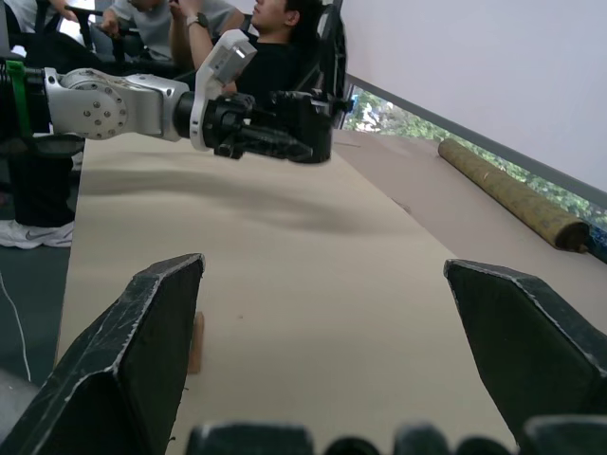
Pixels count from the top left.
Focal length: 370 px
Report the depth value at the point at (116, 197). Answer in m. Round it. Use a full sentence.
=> The range from the camera to the point at (116, 197) is 0.37 m.
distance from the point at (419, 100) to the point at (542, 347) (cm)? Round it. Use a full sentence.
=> The direct distance between the point at (419, 100) and the point at (542, 347) works out to 114 cm.
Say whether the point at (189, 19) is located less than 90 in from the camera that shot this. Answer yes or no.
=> Yes.
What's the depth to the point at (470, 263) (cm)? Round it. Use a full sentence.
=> From the viewpoint of this photo, the point at (470, 263) is 9 cm away.
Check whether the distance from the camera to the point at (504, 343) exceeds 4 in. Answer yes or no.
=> No.
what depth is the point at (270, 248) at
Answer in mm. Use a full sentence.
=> From the lens, the point at (270, 248) is about 354 mm away.
